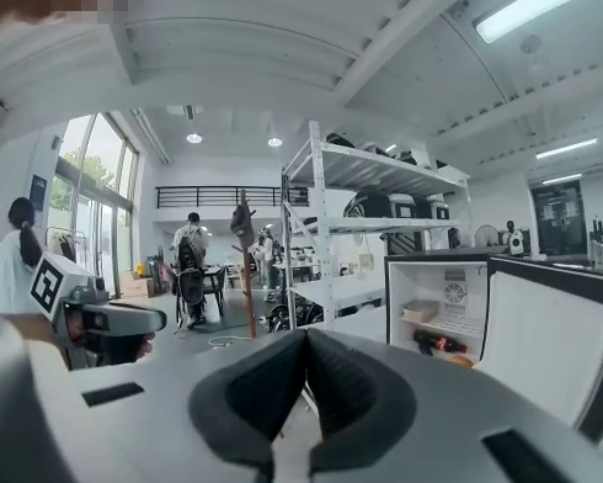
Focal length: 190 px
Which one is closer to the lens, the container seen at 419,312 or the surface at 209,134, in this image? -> The container seen at 419,312.
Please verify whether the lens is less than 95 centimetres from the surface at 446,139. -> Nope.
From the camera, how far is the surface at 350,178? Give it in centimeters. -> 147 centimetres.
